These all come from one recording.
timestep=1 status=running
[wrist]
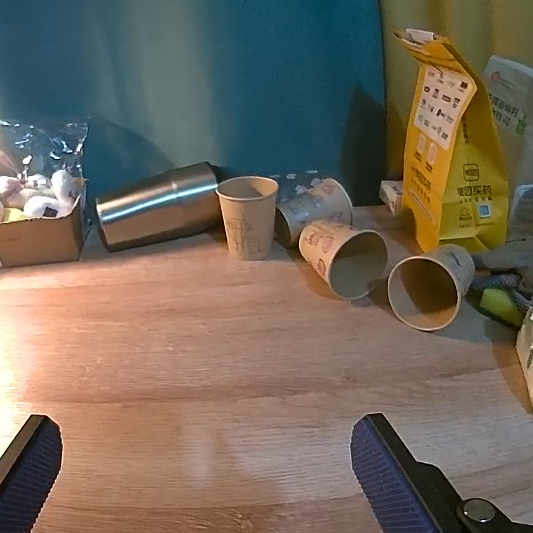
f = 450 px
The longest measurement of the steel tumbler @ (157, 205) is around 6 inches.
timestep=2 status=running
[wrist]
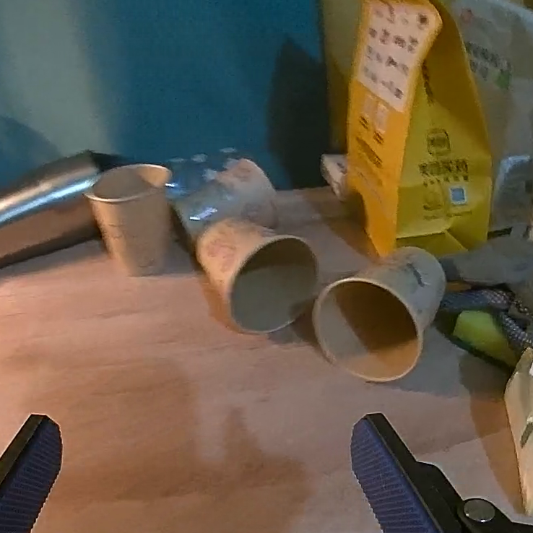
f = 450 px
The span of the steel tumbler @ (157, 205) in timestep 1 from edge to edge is 3 inches.
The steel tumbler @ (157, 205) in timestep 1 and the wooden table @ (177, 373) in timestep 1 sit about 10 inches from each other.
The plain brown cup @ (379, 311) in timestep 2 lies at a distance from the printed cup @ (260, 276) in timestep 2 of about 4 inches.
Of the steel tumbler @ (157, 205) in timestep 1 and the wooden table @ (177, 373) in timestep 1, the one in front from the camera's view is the wooden table.
